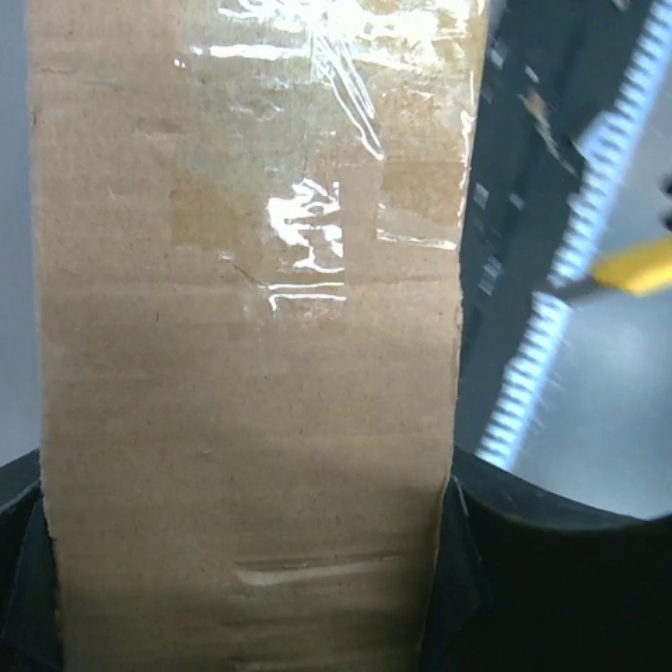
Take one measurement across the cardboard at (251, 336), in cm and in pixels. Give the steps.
Physical size ≈ 5.7 cm
Edge pixels: (41, 336), (457, 336)
Size in pixels = 457 − 41 = 416 px
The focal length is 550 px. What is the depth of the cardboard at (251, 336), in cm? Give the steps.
Distance from the camera = focal length × physical size / size in pixels = 550 × 5.7 / 416 = 7.5 cm
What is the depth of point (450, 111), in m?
0.07
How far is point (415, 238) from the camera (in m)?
0.07
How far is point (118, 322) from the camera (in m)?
0.07
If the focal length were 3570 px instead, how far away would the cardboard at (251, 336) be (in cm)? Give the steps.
Distance from the camera = focal length × physical size / size in pixels = 3570 × 5.7 / 416 = 48.9 cm
